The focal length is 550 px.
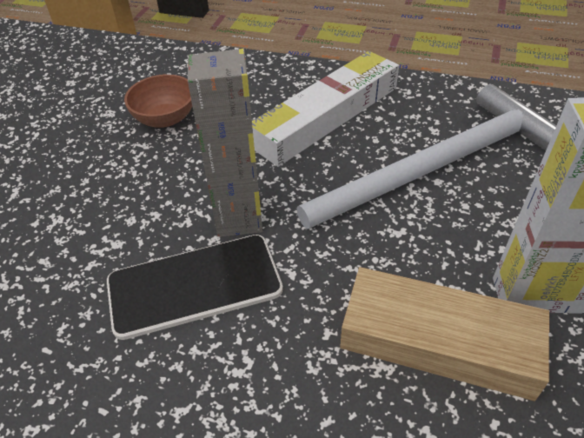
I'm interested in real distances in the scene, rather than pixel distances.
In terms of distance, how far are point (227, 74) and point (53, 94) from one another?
0.417m

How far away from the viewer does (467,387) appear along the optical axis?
0.434 meters

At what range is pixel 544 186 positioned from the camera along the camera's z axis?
0.393 m

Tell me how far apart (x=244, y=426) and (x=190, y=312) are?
11.0 centimetres

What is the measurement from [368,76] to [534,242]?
0.324m

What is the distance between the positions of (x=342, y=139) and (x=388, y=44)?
5.055ft

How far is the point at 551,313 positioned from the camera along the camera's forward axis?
478 millimetres

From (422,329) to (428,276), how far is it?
3.30 inches

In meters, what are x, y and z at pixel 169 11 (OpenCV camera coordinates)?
(-0.514, -0.866, 2.256)

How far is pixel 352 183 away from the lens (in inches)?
21.76

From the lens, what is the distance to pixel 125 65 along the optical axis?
0.760 m

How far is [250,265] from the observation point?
0.508 meters

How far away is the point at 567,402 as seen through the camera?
1.395 ft

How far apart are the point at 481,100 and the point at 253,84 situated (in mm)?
281

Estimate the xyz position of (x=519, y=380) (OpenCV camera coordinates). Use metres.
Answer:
(0.166, 0.118, 0.412)

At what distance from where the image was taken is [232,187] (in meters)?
0.494

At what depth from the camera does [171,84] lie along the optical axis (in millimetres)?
685

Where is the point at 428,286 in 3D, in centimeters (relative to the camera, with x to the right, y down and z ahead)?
(11.2, 5.5, 45.9)
